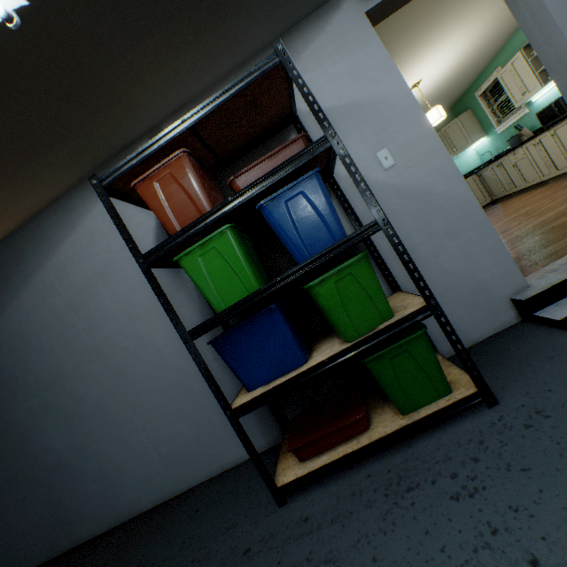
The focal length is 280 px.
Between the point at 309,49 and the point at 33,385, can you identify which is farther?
the point at 33,385

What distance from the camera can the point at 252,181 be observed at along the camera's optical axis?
148cm

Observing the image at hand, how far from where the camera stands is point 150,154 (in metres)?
1.46

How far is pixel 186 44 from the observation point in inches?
64.5

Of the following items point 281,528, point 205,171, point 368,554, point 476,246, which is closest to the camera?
point 368,554

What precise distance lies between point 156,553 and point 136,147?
2674mm

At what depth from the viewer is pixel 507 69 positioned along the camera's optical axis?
4781 mm

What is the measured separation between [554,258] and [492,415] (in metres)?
1.50

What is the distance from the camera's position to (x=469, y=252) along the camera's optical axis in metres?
1.88

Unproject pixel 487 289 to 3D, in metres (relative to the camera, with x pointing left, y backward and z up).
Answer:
(-1.35, -1.88, -0.04)

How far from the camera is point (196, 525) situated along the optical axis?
172 centimetres

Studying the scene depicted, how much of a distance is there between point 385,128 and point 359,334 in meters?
1.41

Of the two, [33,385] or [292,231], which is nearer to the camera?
[292,231]

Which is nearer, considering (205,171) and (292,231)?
(292,231)

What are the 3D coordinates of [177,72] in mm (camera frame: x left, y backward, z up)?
(660, -1769, 1318)

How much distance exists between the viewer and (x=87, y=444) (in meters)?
2.30

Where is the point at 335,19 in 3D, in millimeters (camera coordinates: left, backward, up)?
(-347, -1899, 1772)

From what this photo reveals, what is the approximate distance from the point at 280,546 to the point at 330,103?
2504mm

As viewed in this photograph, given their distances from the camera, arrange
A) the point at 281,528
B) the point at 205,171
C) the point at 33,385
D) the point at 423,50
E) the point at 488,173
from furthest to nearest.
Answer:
1. the point at 488,173
2. the point at 423,50
3. the point at 33,385
4. the point at 205,171
5. the point at 281,528

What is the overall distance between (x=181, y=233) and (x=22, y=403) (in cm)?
225

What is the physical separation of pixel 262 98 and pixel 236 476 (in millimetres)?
2458

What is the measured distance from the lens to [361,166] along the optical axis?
193cm

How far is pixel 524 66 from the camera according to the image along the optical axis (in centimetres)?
452
